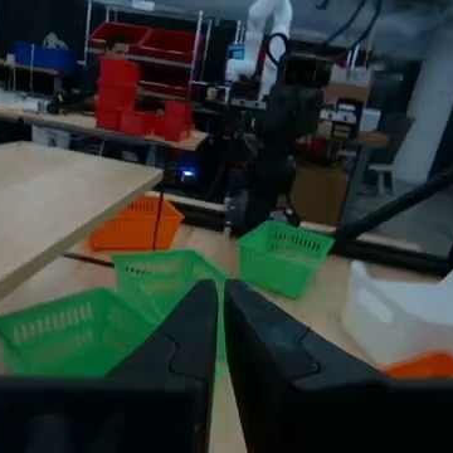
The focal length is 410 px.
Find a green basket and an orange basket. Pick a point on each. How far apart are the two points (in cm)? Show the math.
Green basket: at (68, 337), depth: about 37.7 cm
Orange basket: at (125, 233), depth: about 62.1 cm
Offset in the image plane: about 9.6 cm
Depth offset = 62.1 - 37.7 = 24.4 cm
Total distance = sqrt(offset in the image plane^2 + depth offset^2) = sqrt(9.6^2 + 24.4^2) = 26.2 cm
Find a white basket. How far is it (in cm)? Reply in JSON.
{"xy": [407, 320], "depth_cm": 39.8}
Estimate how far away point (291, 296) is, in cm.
56.8
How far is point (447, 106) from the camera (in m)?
4.42
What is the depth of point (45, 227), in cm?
28.0
